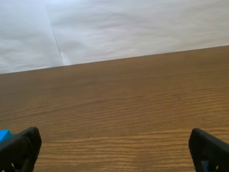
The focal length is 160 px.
**How far laterally do the gripper fingers have to travel to be aligned with the blue cube at column 1, row 136?**
233 mm left

**How far above or below the gripper's pointing line does the blue cube at column 1, row 136 sit in the in-hand camera?**
165 mm down

**Along the line the hand is pointing, how far ahead of the fingertips does the blue cube at column 1, row 136 lie?**
About 154 mm

